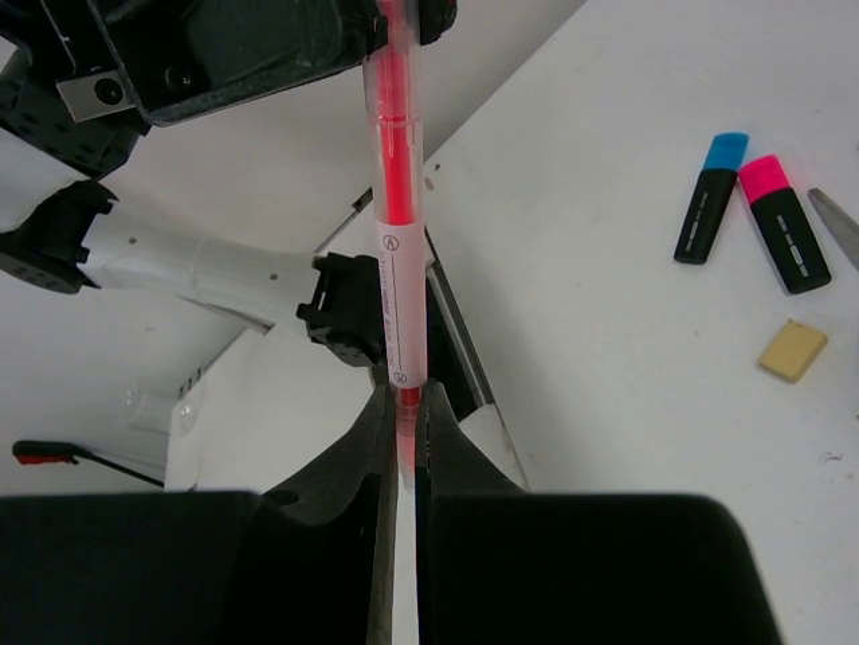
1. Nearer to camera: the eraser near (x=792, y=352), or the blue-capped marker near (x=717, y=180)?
the eraser
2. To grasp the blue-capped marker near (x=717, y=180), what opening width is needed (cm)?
approx. 2.5 cm
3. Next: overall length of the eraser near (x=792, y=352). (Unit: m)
approx. 0.034 m
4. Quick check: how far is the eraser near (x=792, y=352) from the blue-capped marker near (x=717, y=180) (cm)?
approx. 14.3 cm
